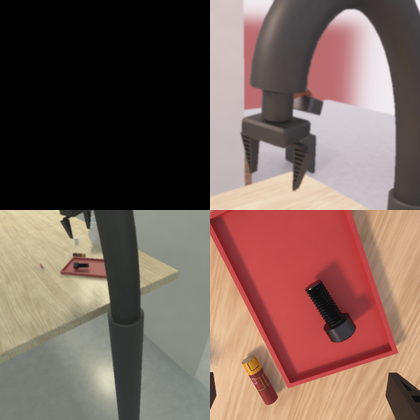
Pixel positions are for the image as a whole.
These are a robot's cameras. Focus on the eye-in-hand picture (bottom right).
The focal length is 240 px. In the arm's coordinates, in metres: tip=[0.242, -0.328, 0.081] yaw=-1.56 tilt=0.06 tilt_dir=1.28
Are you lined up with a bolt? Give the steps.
Bolt: pixel (331, 313)
Where the gripper would land: (309, 301)
Error right in the picture ≈ 0.018 m
Error up in the picture ≈ -0.003 m
Picture right, in the arm's axes = (cos(yaw), sin(yaw)) = (cos(-1.56), sin(-1.56)) = (0.011, -1.000)
Picture up, in the arm's axes = (-sin(yaw), cos(yaw)) = (1.000, 0.011)
Move = error right · picture right + error up · picture up = 0.018 · (0.011, -1.000) + (-0.003) · (1.000, 0.011) = (-0.003, -0.018) m
Goal = tip + move = (0.242, -0.328) + (-0.003, -0.018) = (0.239, -0.346) m
Length of the move = √((-0.003)² + (-0.018)²) = 0.018 m
Lined up (within 0.02 m)? 0.018 < 0.02, so yes
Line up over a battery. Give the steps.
Battery: pixel (259, 379)
Where the gripper would land: (309, 301)
Error right in the picture ≈ -0.046 m
Error up in the picture ≈ -0.075 m
Picture right, in the arm's axes = (cos(yaw), sin(yaw)) = (cos(-1.56), sin(-1.56)) = (0.011, -1.000)
Picture up, in the arm's axes = (-sin(yaw), cos(yaw)) = (1.000, 0.011)
Move = error right · picture right + error up · picture up = -0.046 · (0.011, -1.000) + (-0.075) · (1.000, 0.011) = (-0.076, 0.045) m
Goal = tip + move = (0.242, -0.328) + (-0.076, 0.045) = (0.166, -0.283) m
Length of the move = √((-0.076)² + 0.045²) = 0.088 m
Already lined up (within 0.02 m)? 0.088 ≥ 0.02, so no
